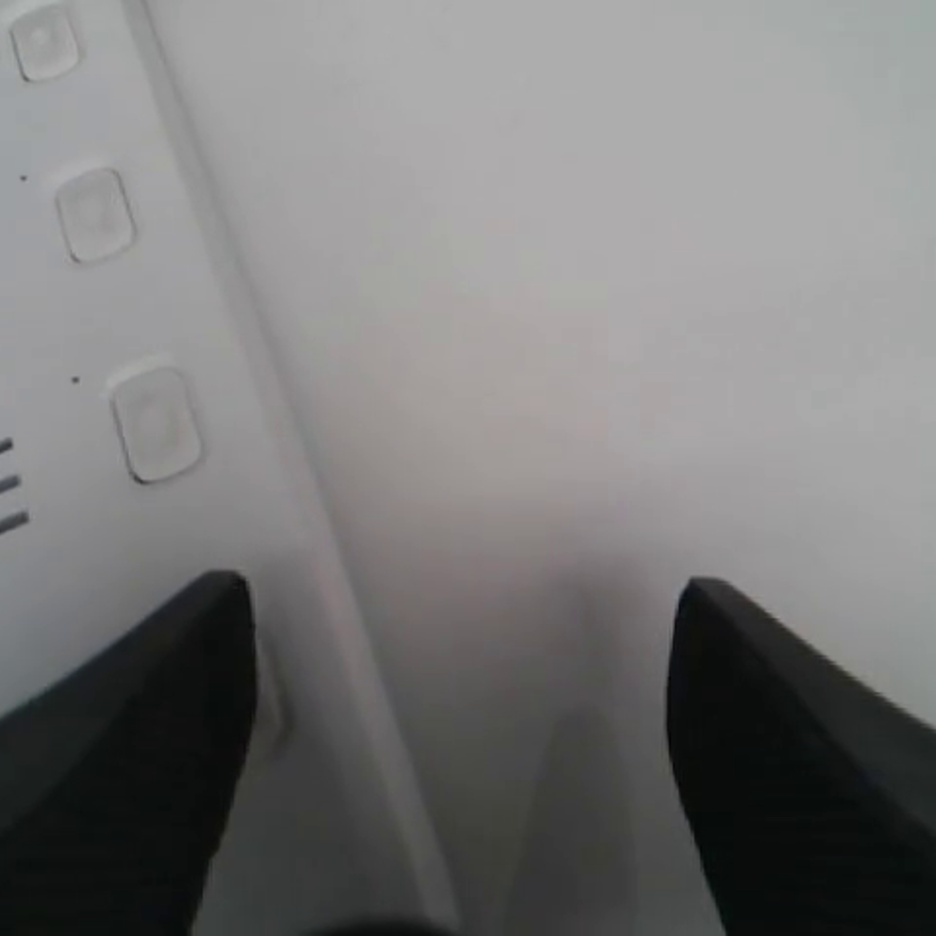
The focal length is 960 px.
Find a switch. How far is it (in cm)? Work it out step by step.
Position in the image: (151, 404)
Edges: (119, 435), (192, 415)
Size in pixels = √((192 − 119)² + (435 − 415)²) = 76 px
Actual size ≈ 1.1 cm
Distance from the camera = focal length × actual size / size in pixels = 960 × 1.1 / 76 = 13.9 cm
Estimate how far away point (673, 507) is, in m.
0.155
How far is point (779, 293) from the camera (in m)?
0.166
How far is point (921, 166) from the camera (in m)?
0.171
